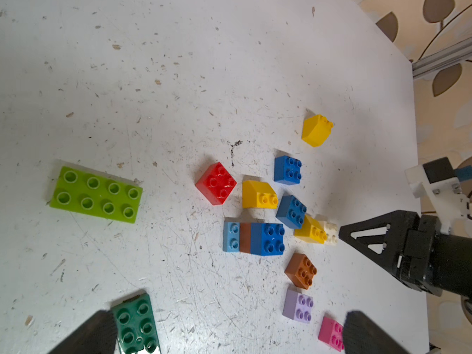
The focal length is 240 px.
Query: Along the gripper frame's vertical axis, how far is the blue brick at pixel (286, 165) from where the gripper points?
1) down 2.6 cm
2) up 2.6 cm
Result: 1) down 2.6 cm
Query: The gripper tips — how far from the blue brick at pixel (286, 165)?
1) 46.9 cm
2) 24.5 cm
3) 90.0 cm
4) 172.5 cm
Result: 2) 24.5 cm
